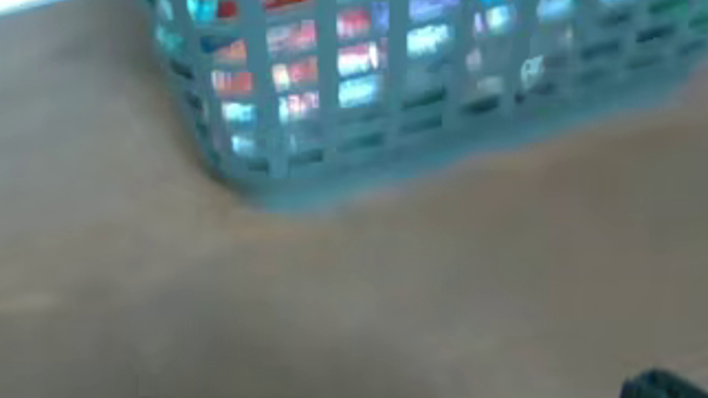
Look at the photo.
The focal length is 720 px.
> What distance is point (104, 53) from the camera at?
roughly 22.3 in
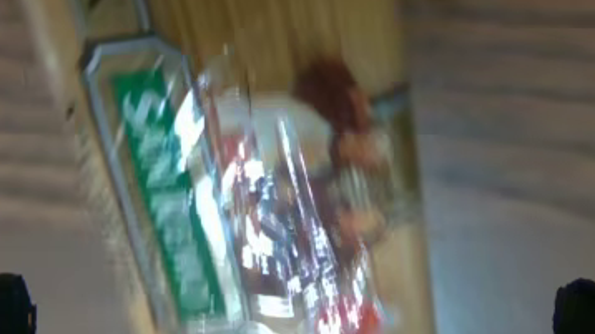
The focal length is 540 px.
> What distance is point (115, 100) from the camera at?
roughly 4.7 in
